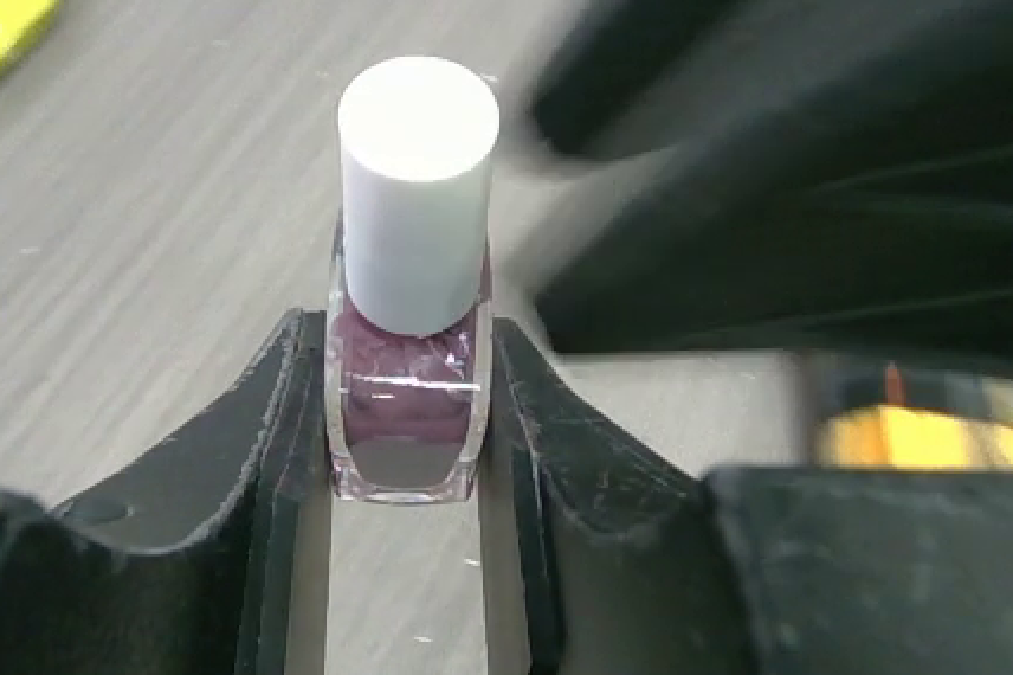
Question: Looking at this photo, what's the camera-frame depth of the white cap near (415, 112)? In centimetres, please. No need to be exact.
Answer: 9 centimetres.

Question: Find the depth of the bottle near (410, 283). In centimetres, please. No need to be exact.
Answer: 9 centimetres.

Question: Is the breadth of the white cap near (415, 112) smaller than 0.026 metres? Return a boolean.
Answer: True

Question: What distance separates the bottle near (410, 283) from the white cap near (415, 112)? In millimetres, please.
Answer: 18 millimetres.

